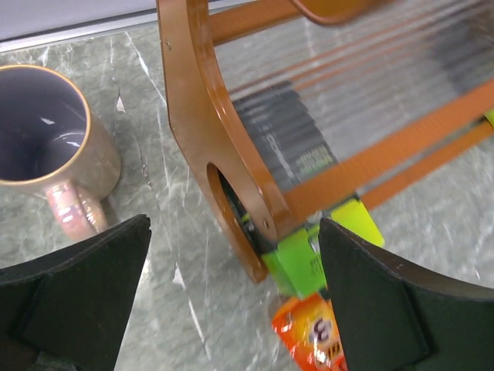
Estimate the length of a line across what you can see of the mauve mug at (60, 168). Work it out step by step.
Physical span ≈ 10.5 cm
Edges: (60, 74), (60, 225)
Apparent span = 225 - 74 = 151 px
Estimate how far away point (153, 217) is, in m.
0.313
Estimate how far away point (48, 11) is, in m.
0.305
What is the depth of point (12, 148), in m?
0.244
